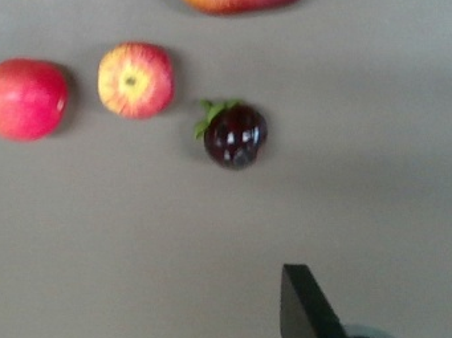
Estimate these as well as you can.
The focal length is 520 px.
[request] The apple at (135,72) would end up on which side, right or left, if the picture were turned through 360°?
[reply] Left.
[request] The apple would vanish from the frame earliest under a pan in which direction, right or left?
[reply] Right.
